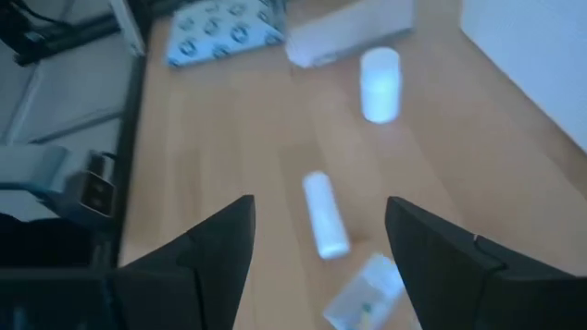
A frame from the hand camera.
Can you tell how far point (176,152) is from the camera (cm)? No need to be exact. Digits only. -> 37
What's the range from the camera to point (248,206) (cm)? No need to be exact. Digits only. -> 10
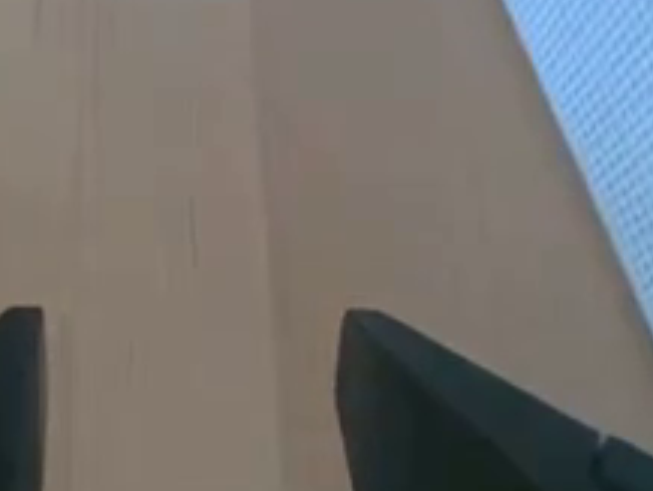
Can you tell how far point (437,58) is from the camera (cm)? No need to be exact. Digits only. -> 28
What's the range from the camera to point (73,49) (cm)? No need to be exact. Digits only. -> 25
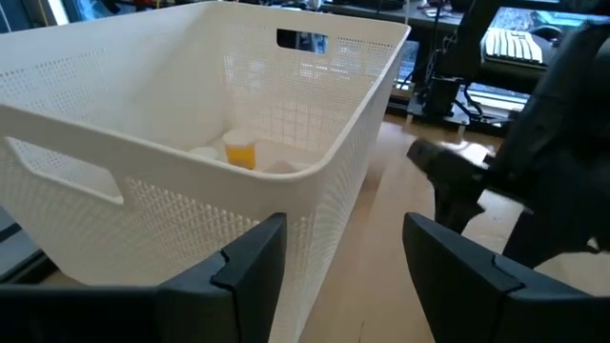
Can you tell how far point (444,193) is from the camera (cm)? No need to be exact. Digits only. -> 24
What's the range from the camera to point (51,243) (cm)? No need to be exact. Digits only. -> 25
